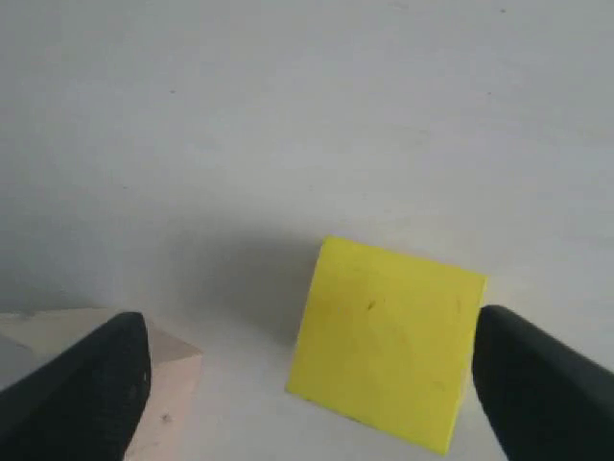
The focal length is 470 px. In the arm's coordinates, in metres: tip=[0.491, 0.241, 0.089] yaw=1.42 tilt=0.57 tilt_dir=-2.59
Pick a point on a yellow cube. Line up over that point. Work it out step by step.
Yellow cube: at (383, 342)
Where the gripper would land: (361, 317)
Offset right in the image ≈ 0.008 m
Offset up in the image ≈ -0.007 m
Image right, in the arm's axes = (cos(yaw), sin(yaw)) = (cos(1.42), sin(1.42)) = (0.150, 0.989)
Image up, in the arm's axes = (-sin(yaw), cos(yaw)) = (-0.989, 0.150)
Move = offset right × image right + offset up × image up = 0.008 × (0.150, 0.989) + (-0.007) × (-0.989, 0.150) = (0.008, 0.007) m
Goal = tip + move = (0.491, 0.241) + (0.008, 0.007) = (0.499, 0.248) m
Length of the move = √(0.008² + 0.007²) = 0.011 m
Lined up before moving (within 0.02 m)? 0.011 < 0.02, so yes
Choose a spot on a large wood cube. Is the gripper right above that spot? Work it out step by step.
Large wood cube: at (169, 384)
Where the gripper would land: (361, 317)
Offset right in the image ≈ -0.106 m
Offset up in the image ≈ -0.044 m
Image right, in the arm's axes = (cos(yaw), sin(yaw)) = (cos(1.42), sin(1.42)) = (0.150, 0.989)
Image up, in the arm's axes = (-sin(yaw), cos(yaw)) = (-0.989, 0.150)
Move = offset right × image right + offset up × image up = -0.106 × (0.150, 0.989) + (-0.044) × (-0.989, 0.150) = (0.028, -0.111) m
Goal = tip + move = (0.491, 0.241) + (0.028, -0.111) = (0.519, 0.130) m
Length of the move = √(0.028² + (-0.111)²) = 0.114 m
Lined up (within 0.02 m)? 0.114 ≥ 0.02, so no
